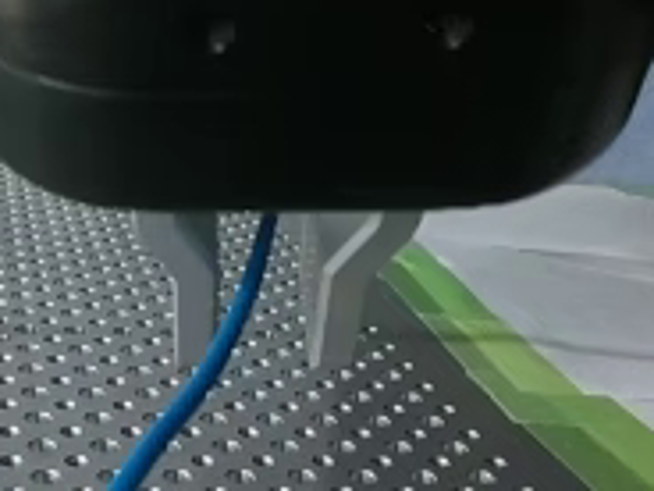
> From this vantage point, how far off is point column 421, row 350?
Close to 46.2 cm.
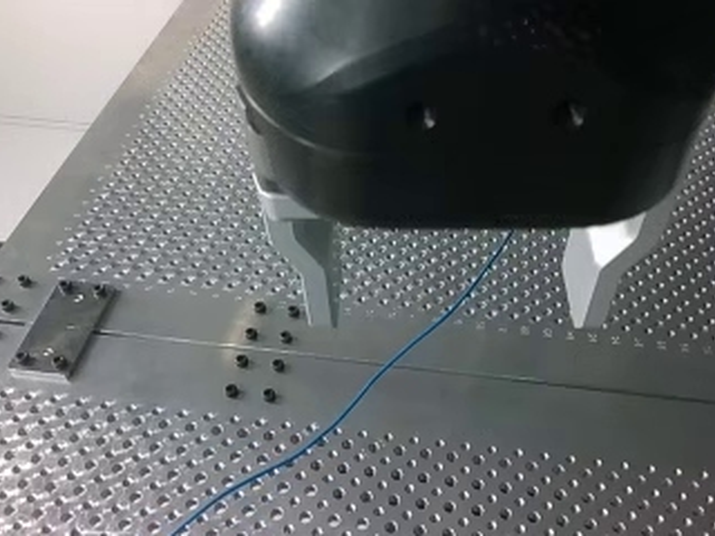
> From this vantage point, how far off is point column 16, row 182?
Close to 187.4 cm.
